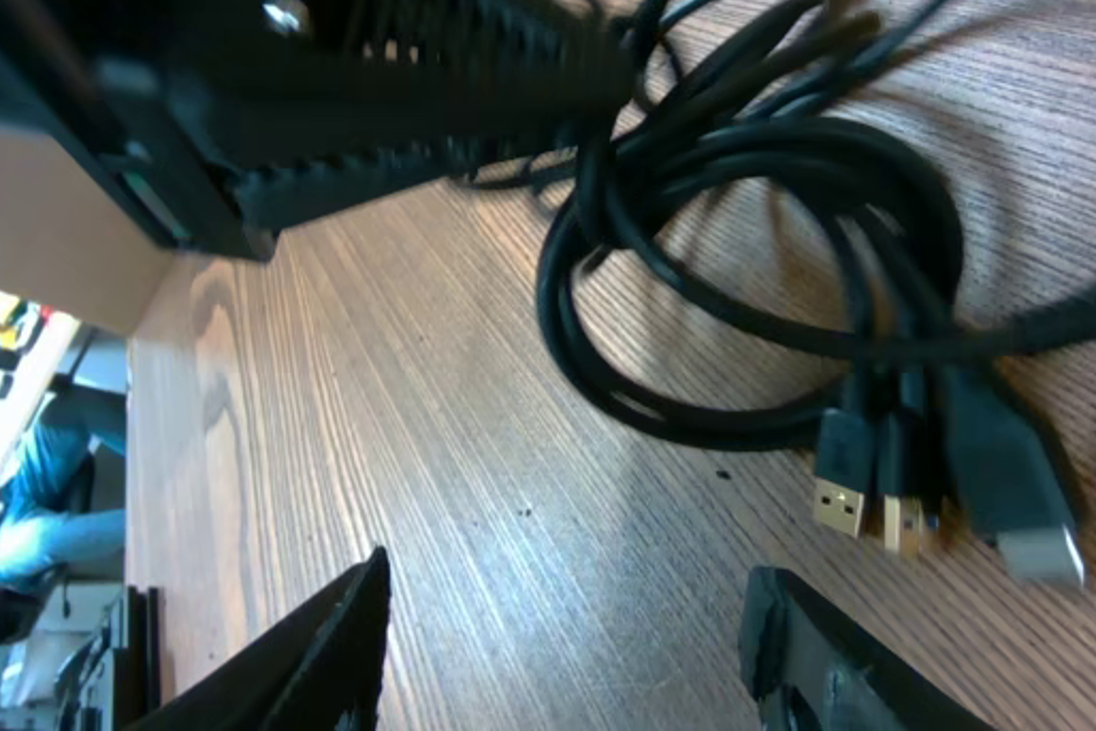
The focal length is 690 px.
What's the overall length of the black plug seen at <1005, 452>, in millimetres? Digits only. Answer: 42
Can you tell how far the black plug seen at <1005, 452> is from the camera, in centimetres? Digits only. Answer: 13.9
